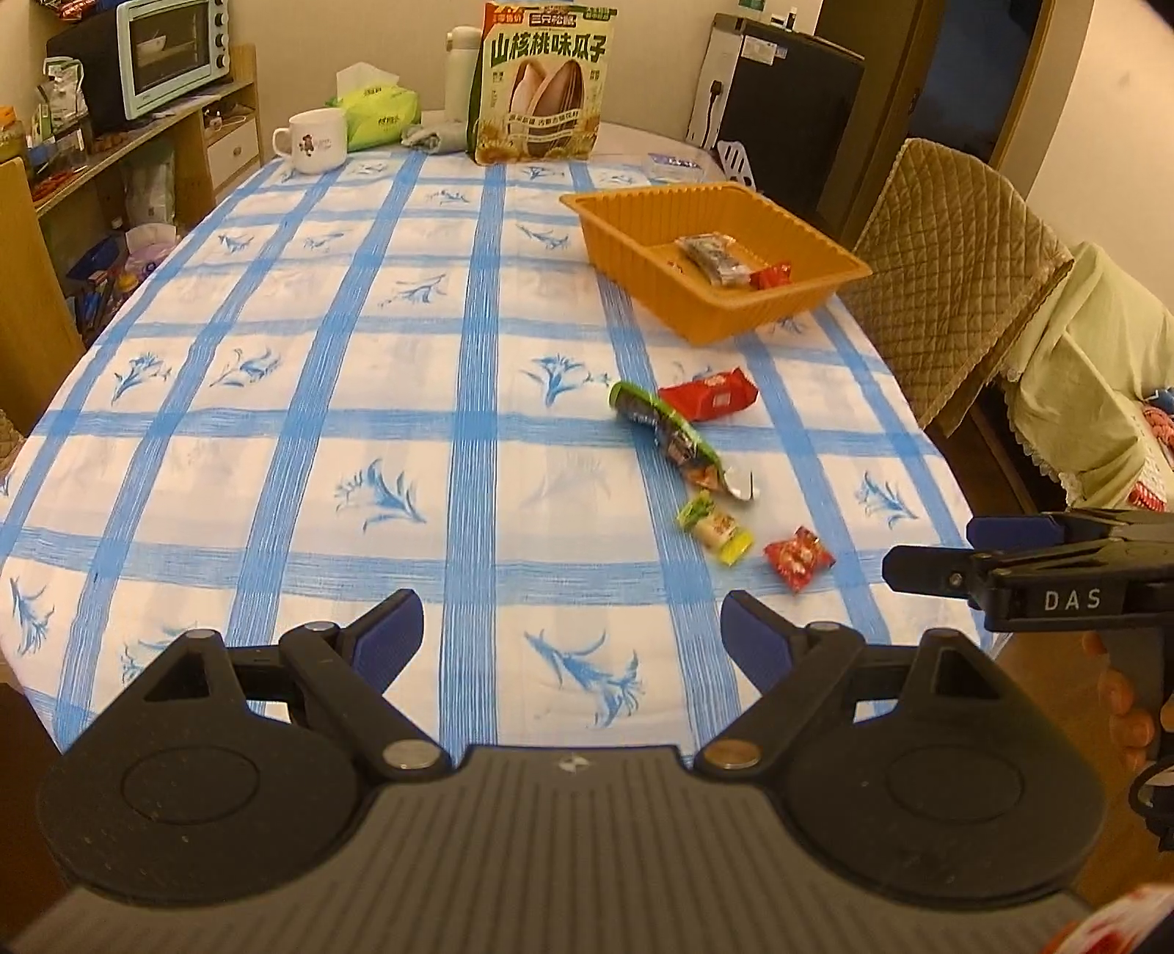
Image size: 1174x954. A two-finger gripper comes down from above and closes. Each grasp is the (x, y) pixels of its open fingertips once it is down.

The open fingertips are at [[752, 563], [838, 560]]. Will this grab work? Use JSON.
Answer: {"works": true}

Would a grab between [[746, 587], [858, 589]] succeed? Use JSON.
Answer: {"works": false, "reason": "slips"}

